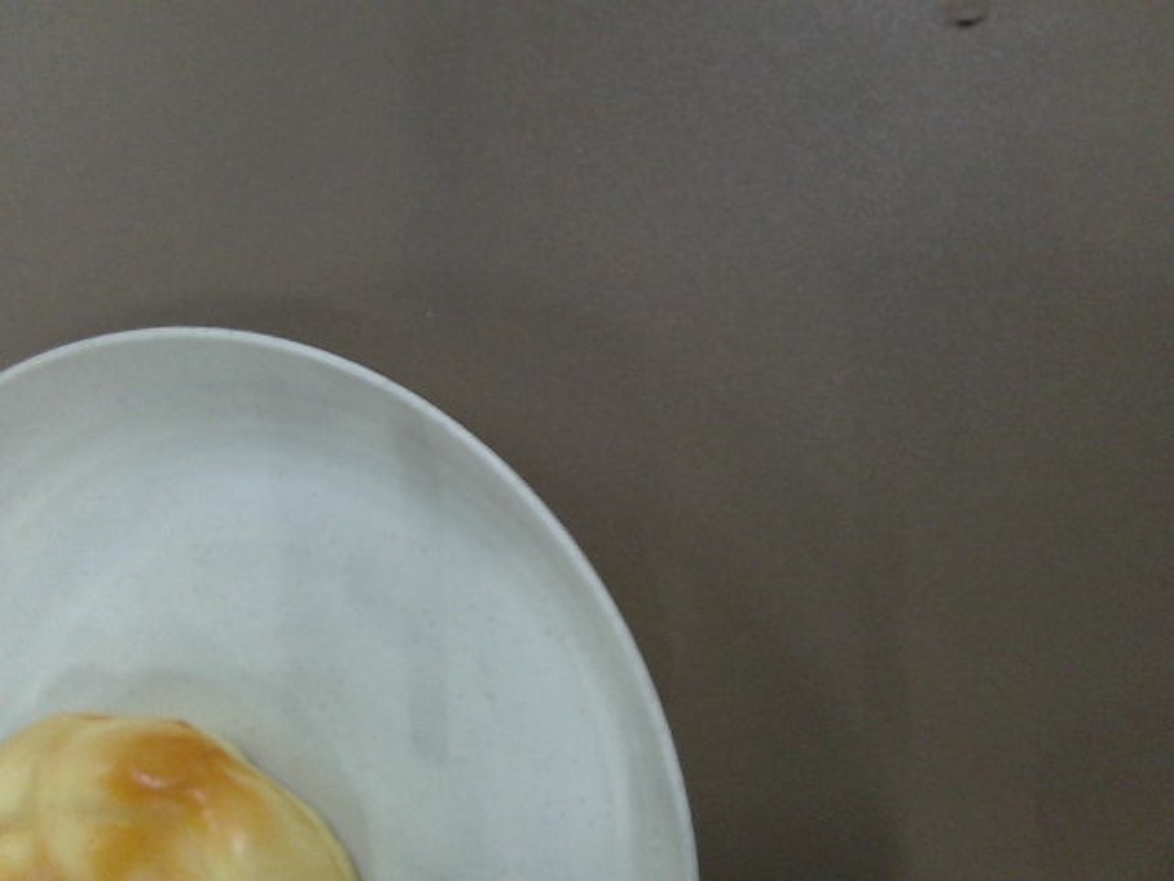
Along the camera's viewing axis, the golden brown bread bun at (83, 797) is 160 mm out.
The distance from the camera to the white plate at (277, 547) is 176 mm.
